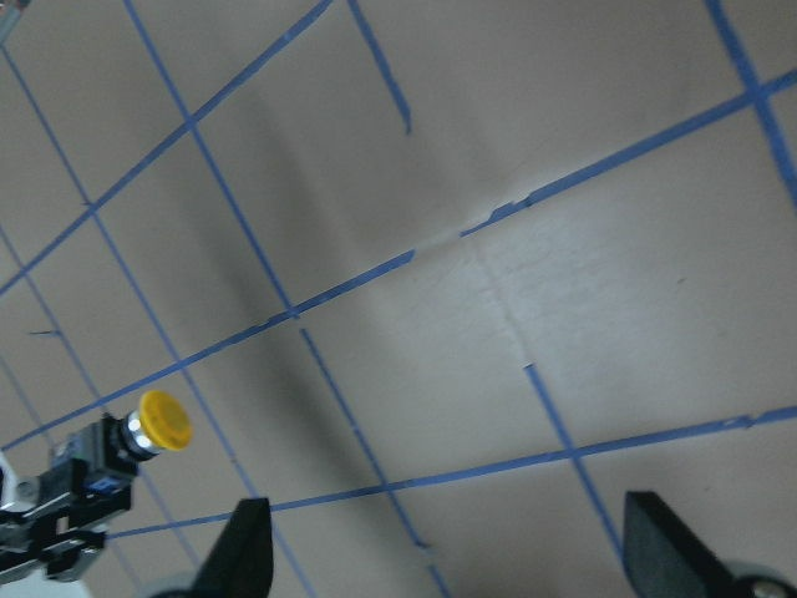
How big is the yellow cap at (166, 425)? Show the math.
True size ~ 4.5 cm
Edge pixels: (153, 390), (175, 450)
Size in the image = sqrt((175 - 153)**2 + (450 - 390)**2) = 64 px
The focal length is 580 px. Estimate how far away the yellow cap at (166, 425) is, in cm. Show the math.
Distance = focal length * true size / size in the image = 580 * 4.5 / 64 = 40.8 cm
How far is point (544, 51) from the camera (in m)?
0.450
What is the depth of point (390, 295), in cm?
59.8
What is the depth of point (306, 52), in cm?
54.9
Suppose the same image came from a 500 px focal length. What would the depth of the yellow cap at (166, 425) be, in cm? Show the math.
Distance = focal length * true size / size in the image = 500 * 4.5 / 64 = 35.2 cm
